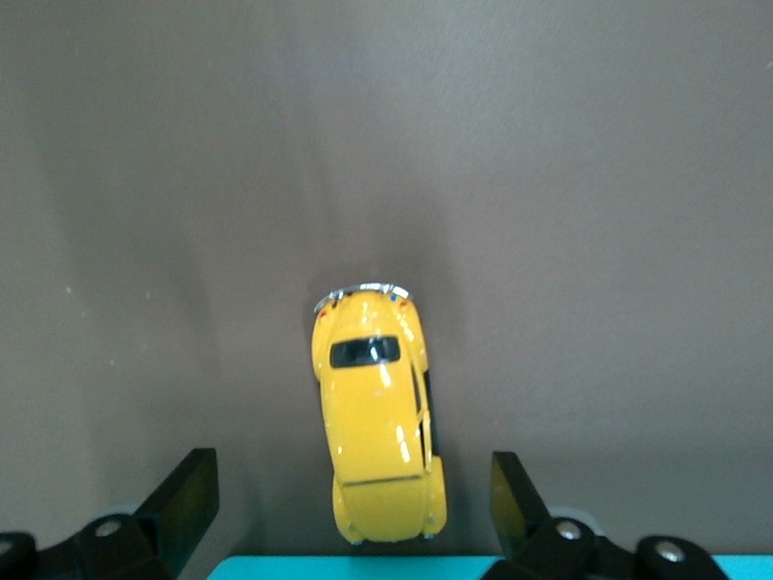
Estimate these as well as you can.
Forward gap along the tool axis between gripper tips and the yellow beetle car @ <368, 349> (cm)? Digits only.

2.0

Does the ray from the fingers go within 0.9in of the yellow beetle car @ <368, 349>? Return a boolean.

false

